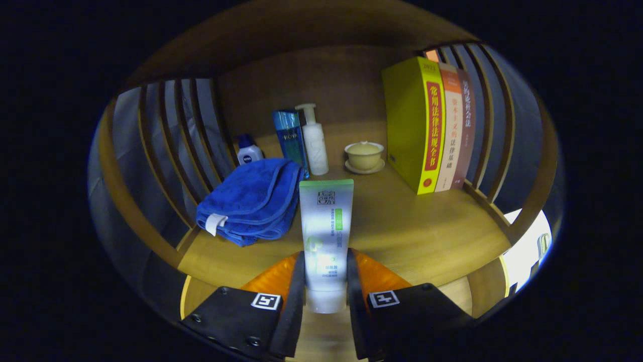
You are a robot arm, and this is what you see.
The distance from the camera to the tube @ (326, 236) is 121mm.
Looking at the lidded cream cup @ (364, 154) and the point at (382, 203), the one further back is the lidded cream cup @ (364, 154).
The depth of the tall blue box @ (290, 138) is 310mm.
